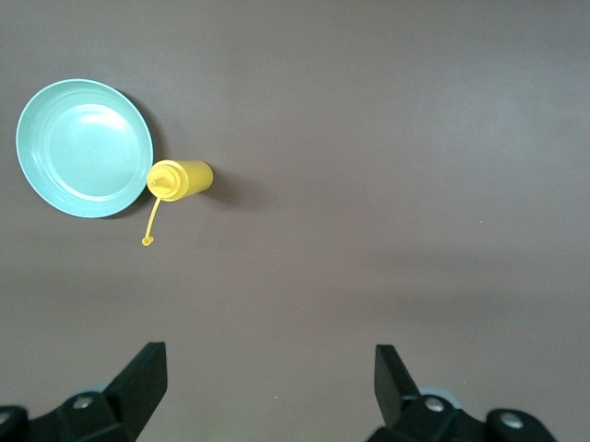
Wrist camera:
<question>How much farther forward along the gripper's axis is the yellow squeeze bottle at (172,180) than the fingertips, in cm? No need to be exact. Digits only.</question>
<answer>25</answer>
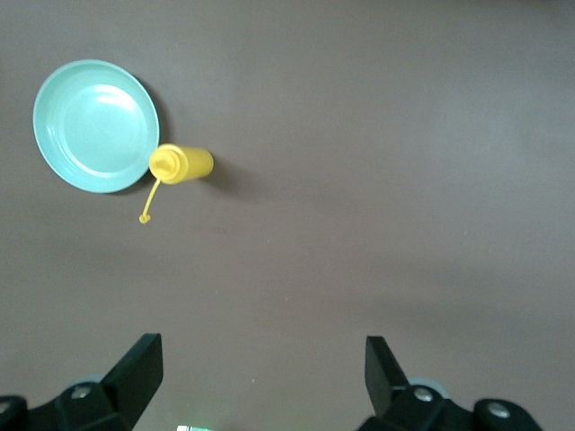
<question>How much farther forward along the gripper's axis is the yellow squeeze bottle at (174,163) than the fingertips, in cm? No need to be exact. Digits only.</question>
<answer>27</answer>
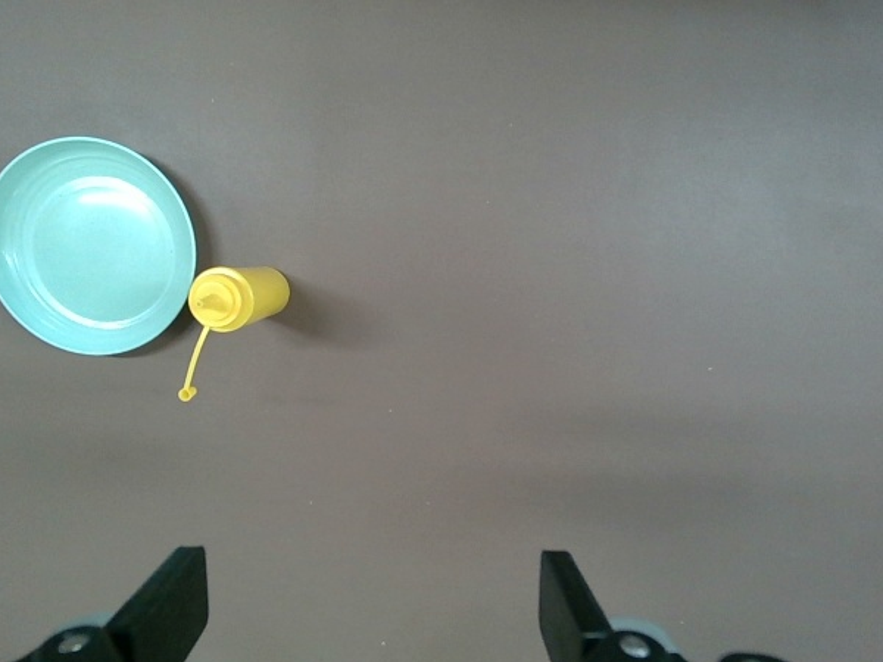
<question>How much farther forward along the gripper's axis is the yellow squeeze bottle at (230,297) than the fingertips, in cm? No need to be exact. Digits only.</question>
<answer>26</answer>
